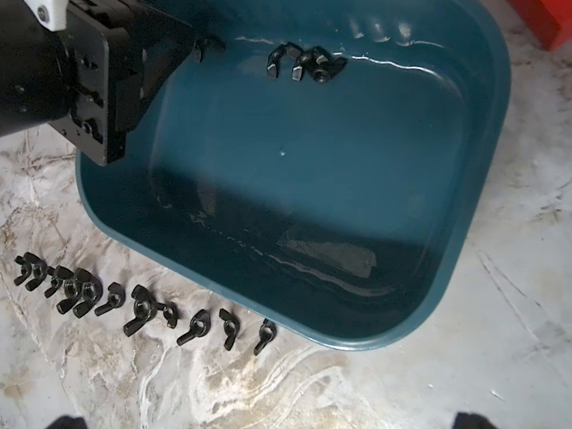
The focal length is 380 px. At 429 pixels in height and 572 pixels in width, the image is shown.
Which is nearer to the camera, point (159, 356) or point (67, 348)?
point (159, 356)

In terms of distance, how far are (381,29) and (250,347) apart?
0.21 m

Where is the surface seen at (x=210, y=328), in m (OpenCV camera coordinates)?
(-0.058, 0.081, 0.289)

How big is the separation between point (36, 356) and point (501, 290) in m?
0.41

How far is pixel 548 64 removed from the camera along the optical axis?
0.21m

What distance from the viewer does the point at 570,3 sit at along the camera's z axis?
18.3 centimetres

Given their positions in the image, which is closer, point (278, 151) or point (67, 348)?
point (278, 151)

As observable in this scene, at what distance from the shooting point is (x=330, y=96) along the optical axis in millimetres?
251

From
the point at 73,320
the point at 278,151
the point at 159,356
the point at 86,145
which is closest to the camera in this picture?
the point at 86,145

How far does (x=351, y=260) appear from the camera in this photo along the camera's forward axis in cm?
24.3

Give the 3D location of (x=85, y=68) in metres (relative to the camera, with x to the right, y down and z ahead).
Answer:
(-0.086, -0.058, 0.161)

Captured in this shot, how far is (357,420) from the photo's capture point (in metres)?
0.24

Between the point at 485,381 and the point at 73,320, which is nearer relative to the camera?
the point at 485,381

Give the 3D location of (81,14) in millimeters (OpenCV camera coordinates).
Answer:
(-83, -76, 153)

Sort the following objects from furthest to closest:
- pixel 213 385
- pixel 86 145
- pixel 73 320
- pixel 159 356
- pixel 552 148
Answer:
pixel 73 320 > pixel 159 356 > pixel 213 385 > pixel 552 148 > pixel 86 145

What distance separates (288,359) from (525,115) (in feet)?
0.65

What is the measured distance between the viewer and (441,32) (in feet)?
0.64

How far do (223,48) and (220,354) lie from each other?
20.9 cm

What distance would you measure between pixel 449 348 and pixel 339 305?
6.6cm

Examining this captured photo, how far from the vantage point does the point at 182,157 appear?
29.1cm

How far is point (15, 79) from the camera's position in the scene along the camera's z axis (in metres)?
0.14

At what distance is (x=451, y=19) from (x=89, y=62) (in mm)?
163

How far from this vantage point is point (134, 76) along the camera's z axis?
0.17m
